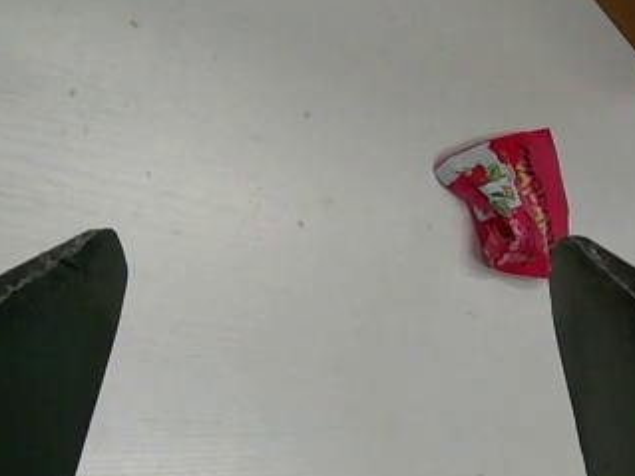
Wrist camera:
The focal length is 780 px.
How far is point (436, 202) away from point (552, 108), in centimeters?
Around 11.8 cm.

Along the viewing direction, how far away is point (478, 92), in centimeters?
45.5 cm, roughly.

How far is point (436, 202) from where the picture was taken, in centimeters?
Point (436, 202) sits about 43.5 cm away.

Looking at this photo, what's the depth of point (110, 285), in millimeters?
Depth: 149 mm.

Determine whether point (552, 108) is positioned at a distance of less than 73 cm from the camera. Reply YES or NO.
YES

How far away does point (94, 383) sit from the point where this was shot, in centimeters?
It's about 14.2 cm away.

